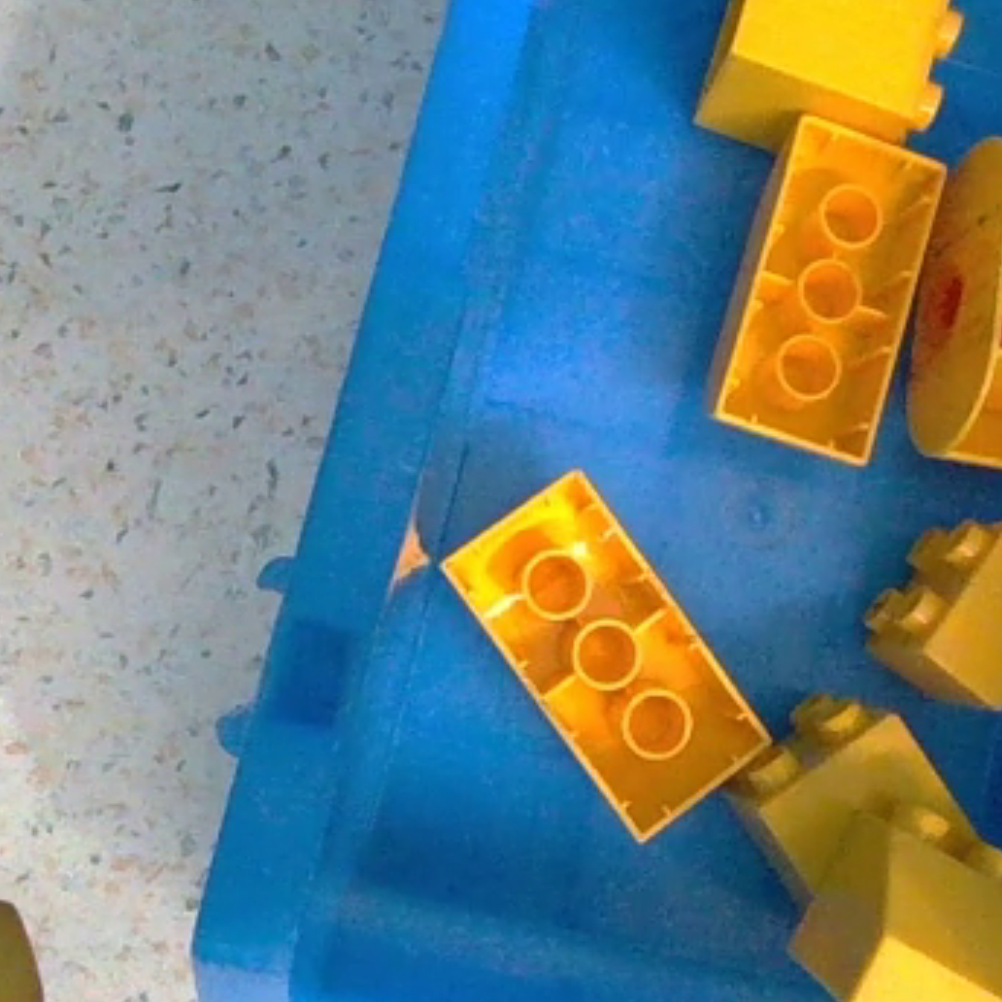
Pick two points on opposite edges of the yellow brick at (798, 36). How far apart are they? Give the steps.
Actual size: about 4.1 cm
Edge pixels: (729, 13), (928, 79)
Apparent size = sqrt((928 - 729)^2 + (79 - 13)^2) = 210 px
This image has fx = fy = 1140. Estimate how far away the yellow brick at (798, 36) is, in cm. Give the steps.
Distance from the camera = focal length * actual size / apparent size = 1140 * 4.1 / 210 = 22.3 cm
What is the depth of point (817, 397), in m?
0.221
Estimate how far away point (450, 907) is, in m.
0.227
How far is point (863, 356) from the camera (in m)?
0.228
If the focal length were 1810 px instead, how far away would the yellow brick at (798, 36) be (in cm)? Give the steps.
Distance from the camera = focal length * actual size / apparent size = 1810 * 4.1 / 210 = 35.3 cm
